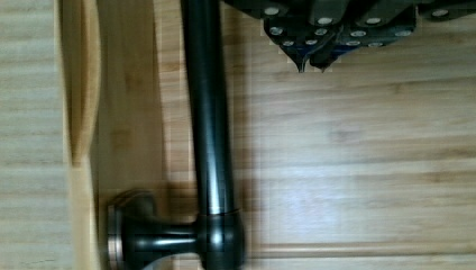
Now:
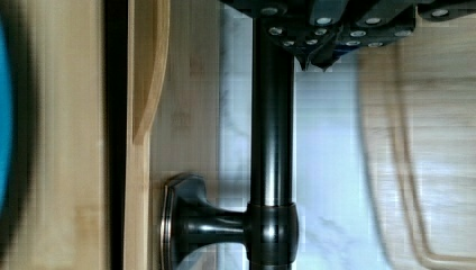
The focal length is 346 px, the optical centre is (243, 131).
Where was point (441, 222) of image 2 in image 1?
hidden
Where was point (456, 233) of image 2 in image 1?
hidden
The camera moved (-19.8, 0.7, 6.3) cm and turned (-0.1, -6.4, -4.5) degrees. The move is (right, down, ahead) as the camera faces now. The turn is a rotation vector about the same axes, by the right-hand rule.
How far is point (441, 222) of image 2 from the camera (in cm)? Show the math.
Match in image 1: hidden, so can't triangulate
Depth ≈ 20.1 cm
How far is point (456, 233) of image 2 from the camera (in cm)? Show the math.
Match in image 1: hidden, so can't triangulate
Depth ≈ 19.9 cm
